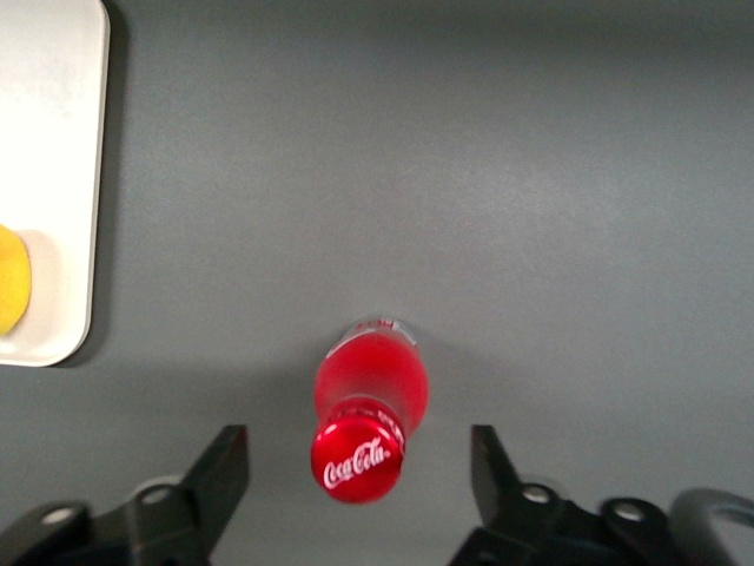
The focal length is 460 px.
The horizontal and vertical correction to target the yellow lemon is 0.227 m to the left and 0.052 m up.
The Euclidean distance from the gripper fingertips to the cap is 0.020 m.
